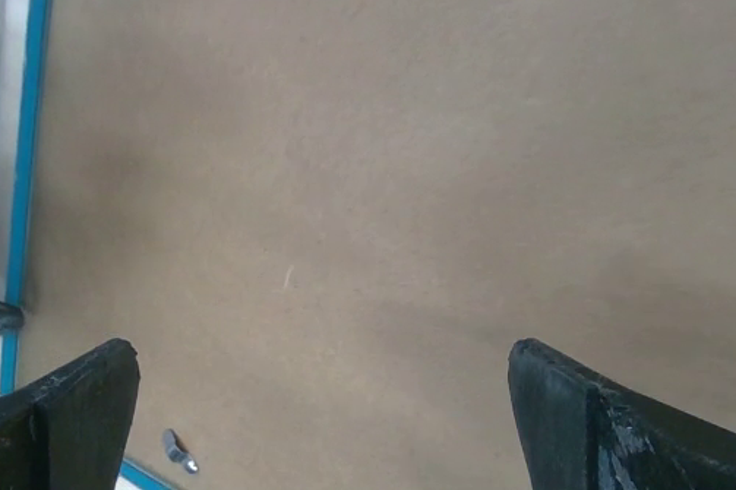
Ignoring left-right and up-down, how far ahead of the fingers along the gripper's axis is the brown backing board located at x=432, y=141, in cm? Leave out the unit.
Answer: 8.1
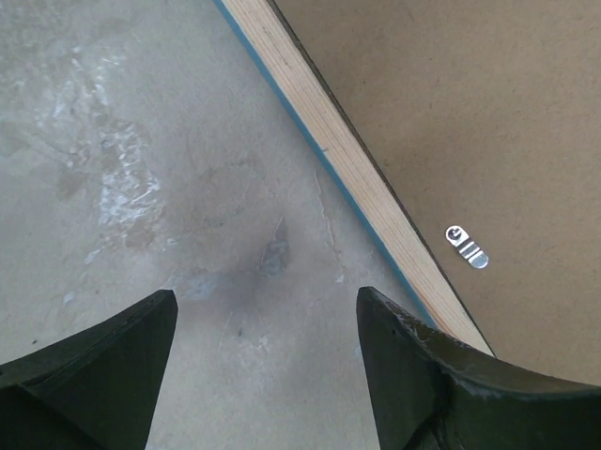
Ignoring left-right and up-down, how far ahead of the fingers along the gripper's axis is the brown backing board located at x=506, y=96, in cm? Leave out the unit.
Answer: 8.1
